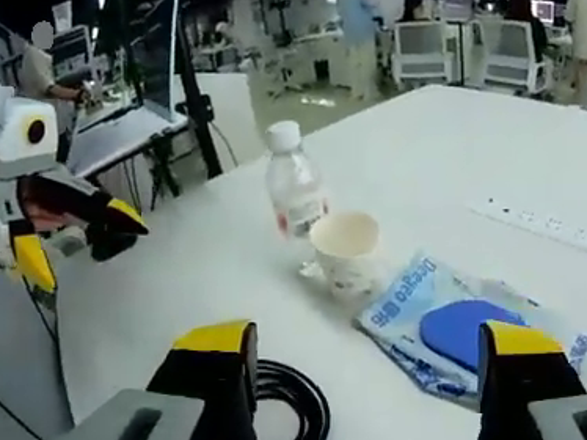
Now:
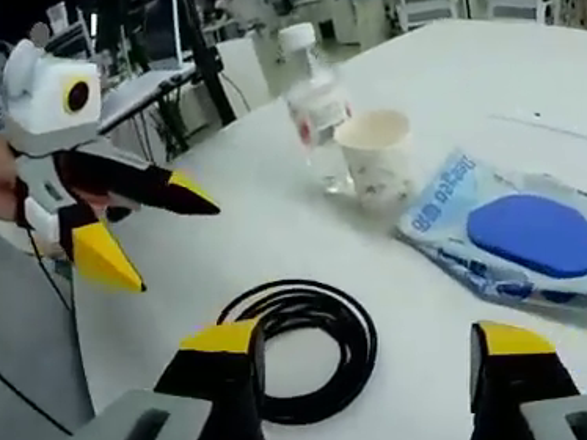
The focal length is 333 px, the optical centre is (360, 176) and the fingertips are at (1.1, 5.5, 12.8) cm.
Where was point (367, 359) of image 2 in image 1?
[321, 431]
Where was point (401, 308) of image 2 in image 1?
[354, 391]
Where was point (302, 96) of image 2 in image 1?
[284, 188]
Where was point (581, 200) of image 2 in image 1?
[530, 309]
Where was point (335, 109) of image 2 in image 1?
[313, 206]
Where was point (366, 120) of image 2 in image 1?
[340, 224]
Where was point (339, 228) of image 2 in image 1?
[309, 312]
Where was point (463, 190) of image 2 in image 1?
[422, 292]
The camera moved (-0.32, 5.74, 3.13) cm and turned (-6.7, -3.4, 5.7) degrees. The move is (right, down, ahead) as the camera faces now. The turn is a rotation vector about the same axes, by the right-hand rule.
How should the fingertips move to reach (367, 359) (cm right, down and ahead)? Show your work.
Match in image 1: (321, 431)
Lens distortion: too large to triangulate
Depth ≈ 18.7 cm
Right of the camera ≈ 0.4 cm
Down from the camera ≈ 11.5 cm
From the fingertips = (right, down, depth) − fingertips = (0.4, 11.5, 18.7) − (1.1, 5.5, 12.8) = (-0.7, 6.0, 5.9) cm
Is that point where the fingertips would close? no
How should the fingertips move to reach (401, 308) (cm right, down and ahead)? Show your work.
Match in image 1: (354, 391)
Lens distortion: too large to triangulate
Depth ≈ 22.4 cm
Right of the camera ≈ 2.9 cm
Down from the camera ≈ 9.5 cm
From the fingertips = (right, down, depth) − fingertips = (2.9, 9.5, 22.4) − (1.1, 5.5, 12.8) = (1.8, 4.0, 9.6) cm
Is that point where the fingertips would close? no
